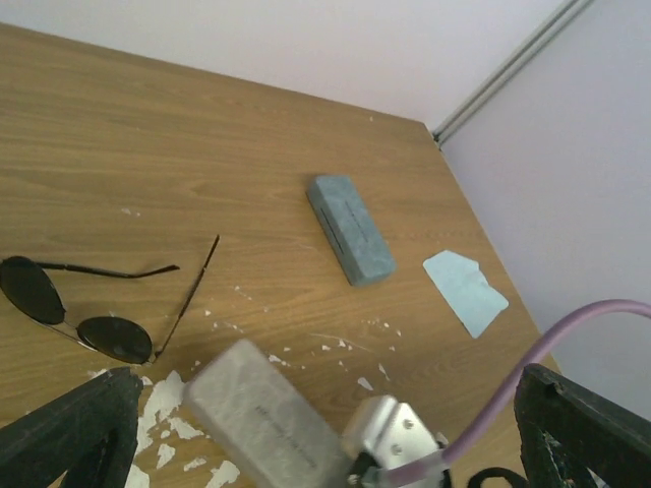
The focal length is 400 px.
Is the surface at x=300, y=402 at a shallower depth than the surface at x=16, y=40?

yes

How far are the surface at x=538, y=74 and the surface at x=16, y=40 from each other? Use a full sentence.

In the real scene, the surface at x=538, y=74 and the surface at x=16, y=40 are separated by 82.8 centimeters, point to point.

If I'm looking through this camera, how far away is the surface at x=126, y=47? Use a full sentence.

The camera sees the surface at x=126, y=47 at a depth of 52.4 centimeters.

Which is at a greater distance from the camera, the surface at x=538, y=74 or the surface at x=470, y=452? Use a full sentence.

Ranking the surface at x=538, y=74 and the surface at x=470, y=452 by depth, the farther comes out as the surface at x=538, y=74.

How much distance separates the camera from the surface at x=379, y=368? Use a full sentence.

The surface at x=379, y=368 appears at a camera distance of 48.3 centimeters.

